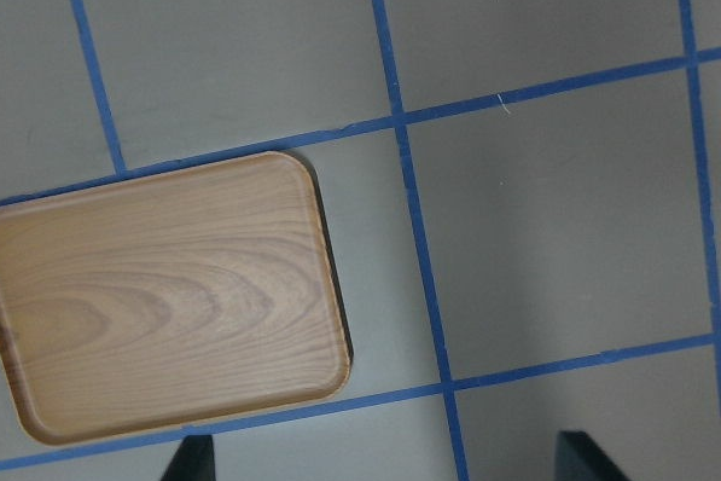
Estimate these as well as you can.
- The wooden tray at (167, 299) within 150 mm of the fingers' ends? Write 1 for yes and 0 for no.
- 0
